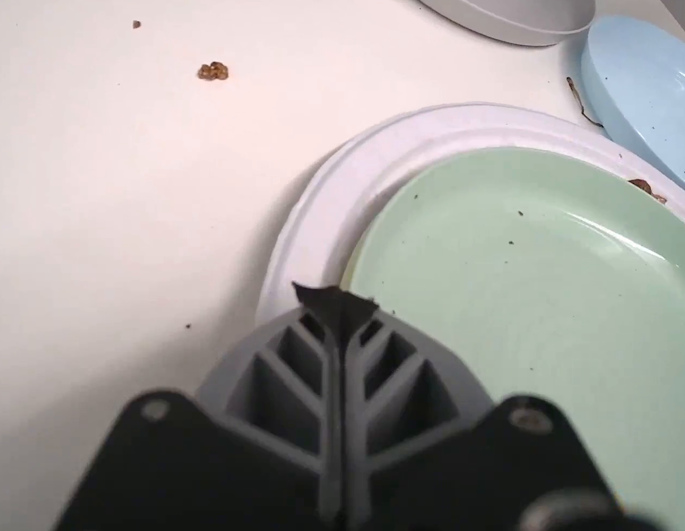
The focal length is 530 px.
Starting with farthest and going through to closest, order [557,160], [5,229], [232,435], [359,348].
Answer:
[557,160]
[5,229]
[359,348]
[232,435]

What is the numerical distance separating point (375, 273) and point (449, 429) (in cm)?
9.5

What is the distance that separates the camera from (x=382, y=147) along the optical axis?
0.197 m

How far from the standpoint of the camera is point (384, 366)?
4.15 inches

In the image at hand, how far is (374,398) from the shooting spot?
0.299ft

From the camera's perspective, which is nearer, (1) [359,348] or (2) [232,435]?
(2) [232,435]

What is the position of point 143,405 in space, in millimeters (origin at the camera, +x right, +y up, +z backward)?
(-30, -22, -82)

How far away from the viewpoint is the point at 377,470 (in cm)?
7.5

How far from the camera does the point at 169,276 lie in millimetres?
165

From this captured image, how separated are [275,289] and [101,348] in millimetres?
52

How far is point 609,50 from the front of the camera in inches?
13.32

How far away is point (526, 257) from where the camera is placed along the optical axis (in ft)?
0.679

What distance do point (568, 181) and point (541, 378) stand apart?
3.34 inches

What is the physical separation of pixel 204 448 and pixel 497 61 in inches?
11.09

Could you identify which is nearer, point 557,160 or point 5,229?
point 5,229

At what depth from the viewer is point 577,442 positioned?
75 mm

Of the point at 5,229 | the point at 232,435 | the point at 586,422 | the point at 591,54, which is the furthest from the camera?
the point at 591,54

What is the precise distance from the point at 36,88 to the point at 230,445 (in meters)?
0.165

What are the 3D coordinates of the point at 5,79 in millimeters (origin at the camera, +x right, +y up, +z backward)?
(-124, 64, -173)

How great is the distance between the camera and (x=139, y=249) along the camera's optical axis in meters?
0.165

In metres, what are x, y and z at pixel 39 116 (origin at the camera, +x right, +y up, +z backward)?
(-0.107, 0.050, -0.172)

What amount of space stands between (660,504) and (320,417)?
0.163m
